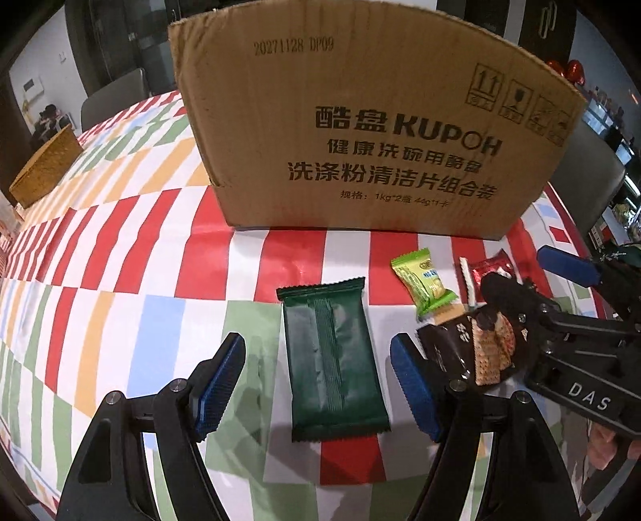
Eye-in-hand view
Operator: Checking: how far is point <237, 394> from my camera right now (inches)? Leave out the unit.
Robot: 5.0
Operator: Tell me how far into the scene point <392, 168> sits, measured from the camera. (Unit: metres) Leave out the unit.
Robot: 0.125
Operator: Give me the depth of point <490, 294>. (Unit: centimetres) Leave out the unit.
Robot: 11.3
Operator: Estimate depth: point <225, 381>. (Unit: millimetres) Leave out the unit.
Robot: 87
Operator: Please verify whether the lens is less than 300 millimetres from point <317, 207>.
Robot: Yes.
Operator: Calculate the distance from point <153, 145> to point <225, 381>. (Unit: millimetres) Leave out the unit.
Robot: 365
